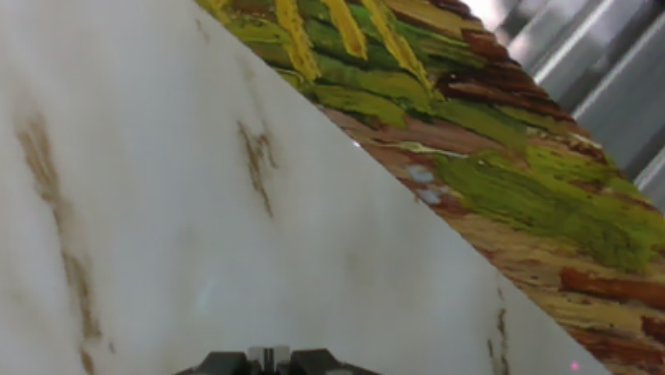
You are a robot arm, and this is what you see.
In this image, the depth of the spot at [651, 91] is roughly 13.0 in.
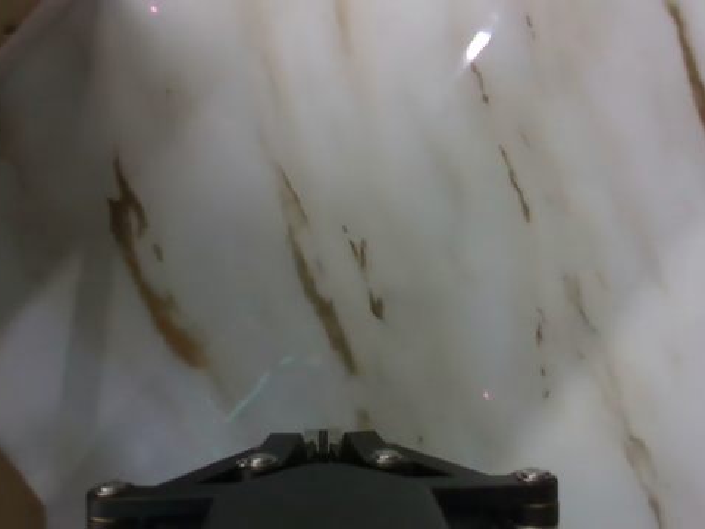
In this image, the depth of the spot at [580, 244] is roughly 12.3 in.
